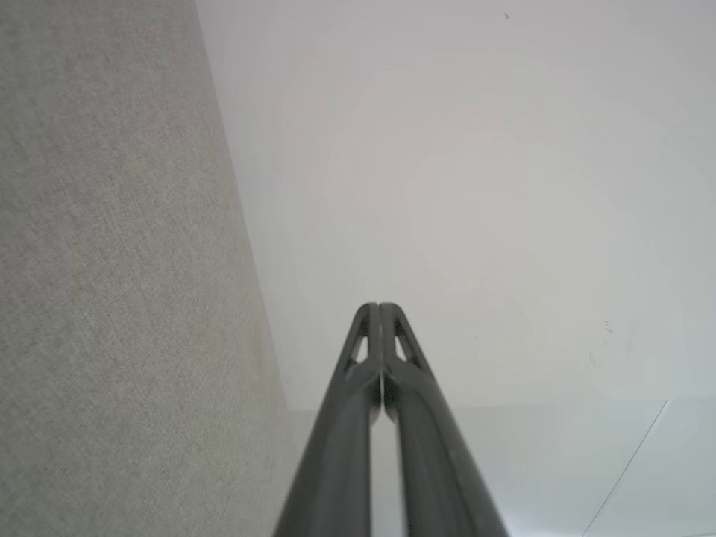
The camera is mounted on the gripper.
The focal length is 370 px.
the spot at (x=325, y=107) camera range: 522 mm
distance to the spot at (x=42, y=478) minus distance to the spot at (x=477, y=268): -465 mm
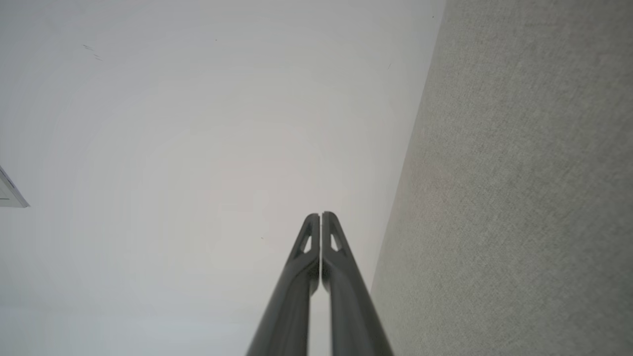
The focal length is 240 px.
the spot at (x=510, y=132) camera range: 171 mm
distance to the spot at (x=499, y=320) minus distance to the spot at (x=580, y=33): 54 mm
